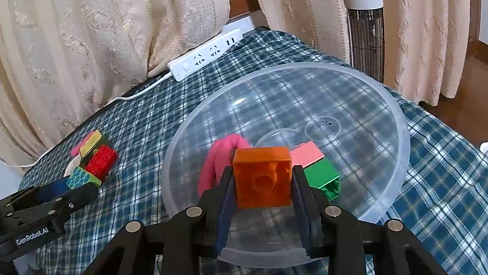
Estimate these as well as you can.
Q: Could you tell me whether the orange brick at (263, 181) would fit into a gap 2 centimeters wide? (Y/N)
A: N
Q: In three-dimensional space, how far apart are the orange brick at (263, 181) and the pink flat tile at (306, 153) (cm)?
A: about 5.2 centimeters
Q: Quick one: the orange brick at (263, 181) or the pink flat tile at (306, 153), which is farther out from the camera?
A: the pink flat tile
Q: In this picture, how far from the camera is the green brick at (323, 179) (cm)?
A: about 13.0 centimeters
